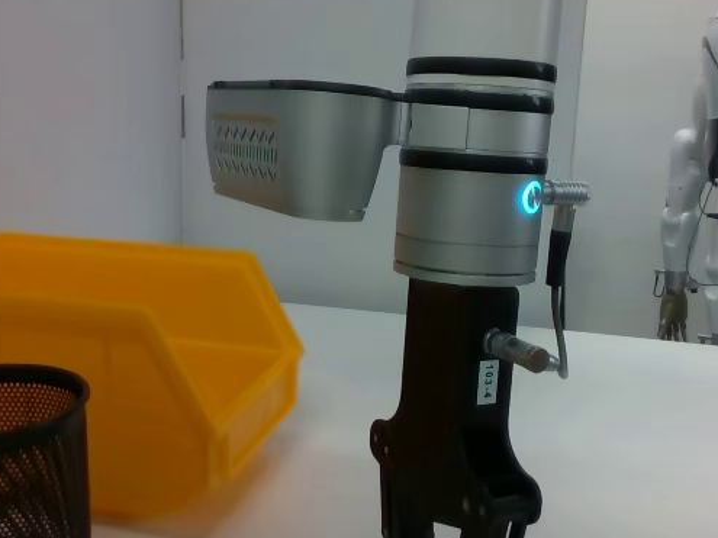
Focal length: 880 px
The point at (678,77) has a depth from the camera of 99.3 inches.
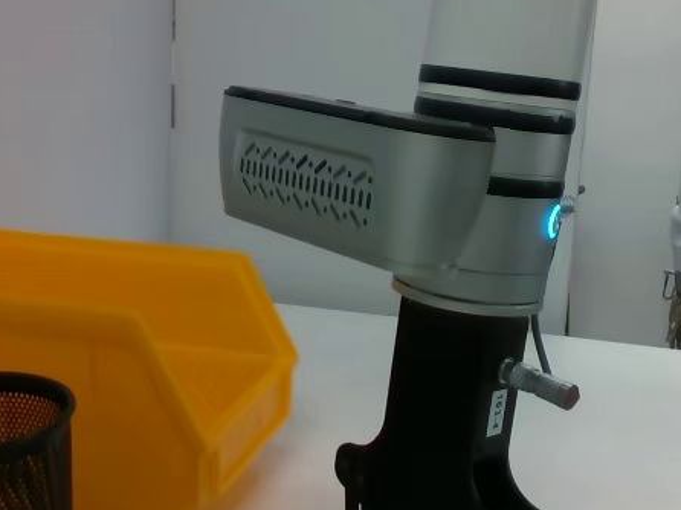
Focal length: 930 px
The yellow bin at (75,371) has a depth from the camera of 17.3 inches.
